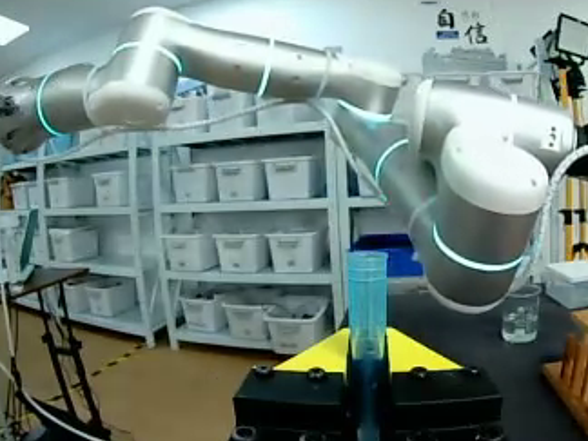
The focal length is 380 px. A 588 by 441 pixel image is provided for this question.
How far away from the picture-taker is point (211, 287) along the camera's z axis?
8.942 feet

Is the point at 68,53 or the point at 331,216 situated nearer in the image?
the point at 331,216

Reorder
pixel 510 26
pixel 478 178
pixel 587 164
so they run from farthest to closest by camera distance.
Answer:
pixel 510 26
pixel 587 164
pixel 478 178

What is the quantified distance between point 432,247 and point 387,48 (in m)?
2.406

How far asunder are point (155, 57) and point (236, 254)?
1.780m

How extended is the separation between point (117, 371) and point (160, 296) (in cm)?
72.9

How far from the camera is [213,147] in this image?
8.867ft

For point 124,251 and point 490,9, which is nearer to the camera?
point 490,9

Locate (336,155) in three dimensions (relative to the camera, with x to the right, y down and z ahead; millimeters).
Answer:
(225, -349, 2019)

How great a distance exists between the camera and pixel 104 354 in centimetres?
227.5

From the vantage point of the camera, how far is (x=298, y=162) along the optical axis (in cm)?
211.5

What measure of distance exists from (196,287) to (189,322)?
0.327 m

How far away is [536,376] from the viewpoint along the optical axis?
0.388m

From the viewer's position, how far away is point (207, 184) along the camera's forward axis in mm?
2324

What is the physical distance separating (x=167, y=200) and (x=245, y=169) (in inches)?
30.20

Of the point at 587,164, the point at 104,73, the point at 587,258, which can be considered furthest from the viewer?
the point at 587,258

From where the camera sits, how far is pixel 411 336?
0.612 m

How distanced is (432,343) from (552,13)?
2743 millimetres

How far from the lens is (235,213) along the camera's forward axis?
2713mm

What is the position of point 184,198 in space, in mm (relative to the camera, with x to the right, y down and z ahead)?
(-710, -130, 2394)

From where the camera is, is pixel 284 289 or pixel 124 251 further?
pixel 124 251

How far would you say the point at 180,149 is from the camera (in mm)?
2780

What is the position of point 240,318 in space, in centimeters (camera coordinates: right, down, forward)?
(-33.6, 58.7, 225.4)
